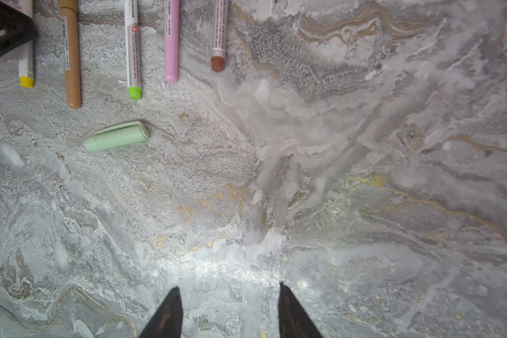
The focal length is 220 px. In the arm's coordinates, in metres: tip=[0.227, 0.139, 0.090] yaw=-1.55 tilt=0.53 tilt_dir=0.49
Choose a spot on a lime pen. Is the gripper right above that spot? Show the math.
Lime pen: at (131, 7)
Going straight down, the gripper lands at: (252, 243)
Gap right in the picture ≈ -0.096 m
Gap up in the picture ≈ 0.177 m
Picture right, in the arm's axes = (cos(yaw), sin(yaw)) = (cos(-1.55), sin(-1.55)) = (0.021, -1.000)
Picture up, in the arm's axes = (-sin(yaw), cos(yaw)) = (1.000, 0.021)
Move = gap right * picture right + gap up * picture up = -0.096 * (0.021, -1.000) + 0.177 * (1.000, 0.021) = (0.175, 0.100) m
Target = tip + move = (0.227, 0.139) + (0.175, 0.100) = (0.402, 0.239) m
Length of the move = sqrt(0.175^2 + 0.100^2) = 0.202 m
Lined up (within 0.02 m)? 0.202 >= 0.02, so no
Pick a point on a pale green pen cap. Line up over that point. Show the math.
Pale green pen cap: at (128, 133)
Going straight down, the gripper lands at: (252, 243)
Gap right in the picture ≈ -0.100 m
Gap up in the picture ≈ 0.081 m
Picture right, in the arm's axes = (cos(yaw), sin(yaw)) = (cos(-1.55), sin(-1.55)) = (0.021, -1.000)
Picture up, in the arm's axes = (-sin(yaw), cos(yaw)) = (1.000, 0.021)
Move = gap right * picture right + gap up * picture up = -0.100 * (0.021, -1.000) + 0.081 * (1.000, 0.021) = (0.079, 0.102) m
Target = tip + move = (0.227, 0.139) + (0.079, 0.102) = (0.306, 0.241) m
Length of the move = sqrt(0.079^2 + 0.102^2) = 0.129 m
Already lined up (within 0.02 m)? 0.129 >= 0.02, so no
